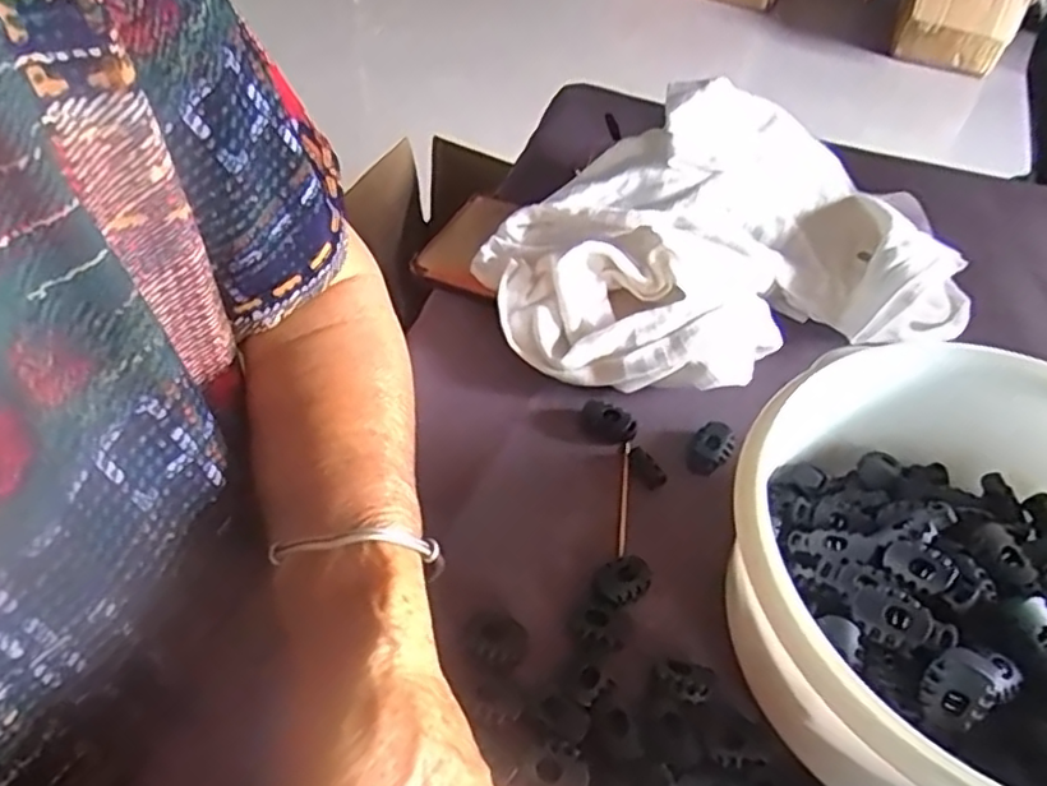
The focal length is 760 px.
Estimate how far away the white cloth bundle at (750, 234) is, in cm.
38.4
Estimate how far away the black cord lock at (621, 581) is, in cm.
28.5
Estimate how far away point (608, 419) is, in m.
0.333
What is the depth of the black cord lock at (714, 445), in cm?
32.7
